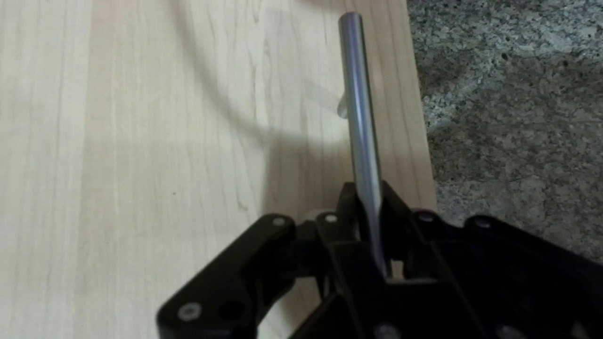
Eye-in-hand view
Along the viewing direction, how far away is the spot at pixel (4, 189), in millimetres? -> About 160 millimetres from the camera.
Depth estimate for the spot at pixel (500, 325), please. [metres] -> The spot at pixel (500, 325) sits about 0.071 metres away.
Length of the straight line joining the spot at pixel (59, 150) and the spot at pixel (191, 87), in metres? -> approx 0.070 metres
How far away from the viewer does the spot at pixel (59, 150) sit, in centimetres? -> Roughly 16.7 centimetres from the viewpoint.
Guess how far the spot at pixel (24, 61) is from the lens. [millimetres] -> It's roughly 175 millimetres from the lens.
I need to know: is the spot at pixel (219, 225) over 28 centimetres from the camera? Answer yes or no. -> No.
